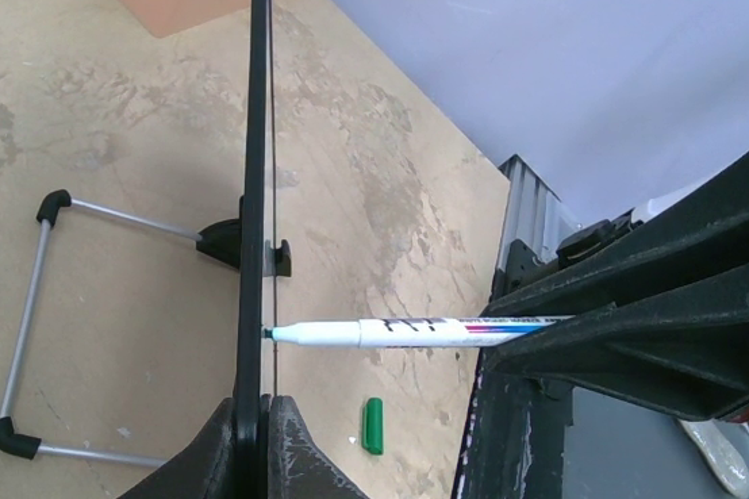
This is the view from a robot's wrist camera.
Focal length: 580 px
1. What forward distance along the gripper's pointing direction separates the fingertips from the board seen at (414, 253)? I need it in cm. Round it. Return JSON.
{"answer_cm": 34}
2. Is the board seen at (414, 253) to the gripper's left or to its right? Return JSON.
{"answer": "right"}
